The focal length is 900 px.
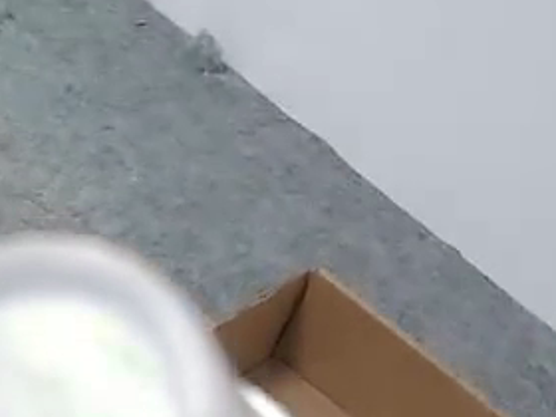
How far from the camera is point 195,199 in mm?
498

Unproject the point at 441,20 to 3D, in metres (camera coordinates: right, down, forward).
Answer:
(0.096, -0.109, 0.548)

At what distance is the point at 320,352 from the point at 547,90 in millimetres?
217

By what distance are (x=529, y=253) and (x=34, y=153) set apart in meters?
0.299

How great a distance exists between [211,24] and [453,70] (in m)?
0.182

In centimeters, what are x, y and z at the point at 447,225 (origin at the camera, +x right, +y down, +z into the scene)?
(10.9, 1.1, 58.2)

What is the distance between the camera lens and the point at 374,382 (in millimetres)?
406

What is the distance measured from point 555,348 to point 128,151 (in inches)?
10.88

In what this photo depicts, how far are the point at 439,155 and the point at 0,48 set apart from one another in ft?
0.898

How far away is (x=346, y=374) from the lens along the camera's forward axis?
413mm

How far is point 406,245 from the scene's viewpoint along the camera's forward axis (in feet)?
1.843

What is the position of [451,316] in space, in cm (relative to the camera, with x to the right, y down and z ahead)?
(10.2, 6.3, 52.5)

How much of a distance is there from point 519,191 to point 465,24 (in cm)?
10.3

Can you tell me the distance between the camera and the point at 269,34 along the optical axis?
0.621m

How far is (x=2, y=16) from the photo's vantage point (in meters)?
0.572

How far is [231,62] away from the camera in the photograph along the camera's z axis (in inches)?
25.12

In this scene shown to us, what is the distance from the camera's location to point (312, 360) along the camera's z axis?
1.381ft

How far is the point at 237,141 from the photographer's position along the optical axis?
562 millimetres
